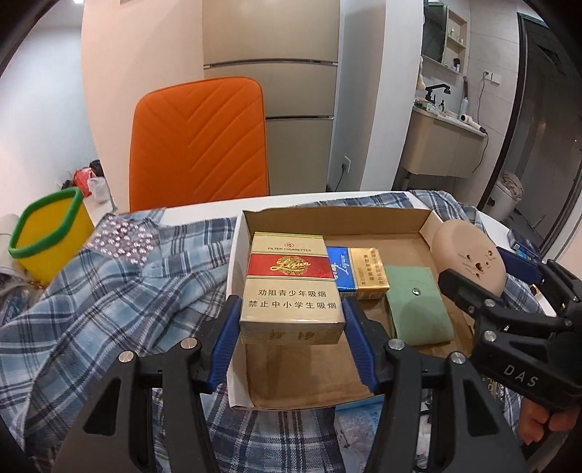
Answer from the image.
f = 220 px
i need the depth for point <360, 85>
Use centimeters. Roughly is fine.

About 94 centimeters

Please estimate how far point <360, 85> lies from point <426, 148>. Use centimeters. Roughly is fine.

About 53 centimeters

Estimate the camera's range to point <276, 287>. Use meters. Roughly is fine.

About 0.12 meters

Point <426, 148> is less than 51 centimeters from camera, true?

No

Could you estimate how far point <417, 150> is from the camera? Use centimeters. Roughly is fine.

About 108 centimeters

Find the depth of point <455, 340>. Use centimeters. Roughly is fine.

About 16 centimeters

